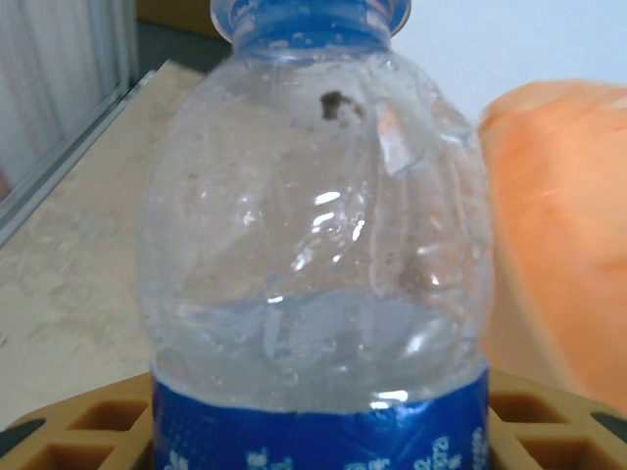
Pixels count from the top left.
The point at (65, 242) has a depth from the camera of 396 mm.
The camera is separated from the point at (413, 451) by 49 mm.
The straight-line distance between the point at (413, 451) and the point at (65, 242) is 439 mm.
